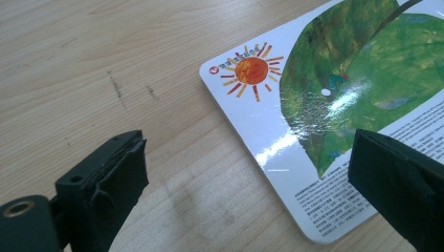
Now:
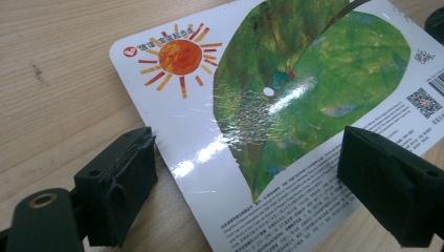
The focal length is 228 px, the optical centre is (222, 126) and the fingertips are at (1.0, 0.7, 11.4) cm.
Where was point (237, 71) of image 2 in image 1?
[298, 77]
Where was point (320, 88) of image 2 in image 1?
[373, 86]
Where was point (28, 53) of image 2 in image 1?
[143, 78]
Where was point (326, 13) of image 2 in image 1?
[375, 19]
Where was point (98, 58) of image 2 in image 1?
[189, 77]
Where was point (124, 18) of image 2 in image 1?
[203, 45]
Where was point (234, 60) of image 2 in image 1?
[294, 69]
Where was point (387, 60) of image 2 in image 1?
[442, 55]
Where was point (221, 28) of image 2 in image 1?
[281, 45]
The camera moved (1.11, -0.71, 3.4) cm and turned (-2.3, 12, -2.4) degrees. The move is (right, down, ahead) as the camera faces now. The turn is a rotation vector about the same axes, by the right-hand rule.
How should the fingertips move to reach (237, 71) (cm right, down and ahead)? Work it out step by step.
Same point in image 1: (298, 77)
Lens distortion: small
Without the rotation = (298, 77) rotated by (2.3, -12, 2.4) degrees = (250, 72)
Parallax in x = 250 − 237 = 13 px
Pixels from centre = 250 − 222 = 28 px
Depth = (focal length × move right − pixels from centre × move ahead) / parallax = (228 × 1.11 − 28 × 3.4) / 13 = (253.08 − 95.2) / 13 = 157.88 / 13 = 12.1 cm
Right of the camera = (x − centre x) × depth / focal length = (237 − 222) × 12.1 / 228 = 0.8 cm
Down from the camera = (y − centre y) × depth / focal length = (71 − 126) × 12.1 / 228 = -2.9 cm
Offset = (right, down, depth) − fingertips = (0.8, -2.9, 12.1) − (1.0, 0.7, 11.4) = (-0.2, -3.6, 0.7) cm
Between the fingers? no
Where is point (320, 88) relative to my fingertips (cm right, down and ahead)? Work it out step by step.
Same point in image 1: (373, 86)
Lens distortion: small
Without the rotation = (373, 86) rotated by (2.3, -12, 2.4) degrees = (314, 86)
Parallax in x = 314 − 320 = -6 px, too small to triangulate
Depth by eye ≈ 11.9 cm
Right of the camera = (x − centre x) × depth / focal length = (320 − 222) × 11.9 / 228 = 5.1 cm
Down from the camera = (y − centre y) × depth / focal length = (88 − 126) × 11.9 / 228 = -2.0 cm
Offset = (right, down, depth) − fingertips = (5.1, -2.0, 11.9) − (1.0, 0.7, 11.4) = (4.1, -2.7, 0.5) cm
Between the fingers? no
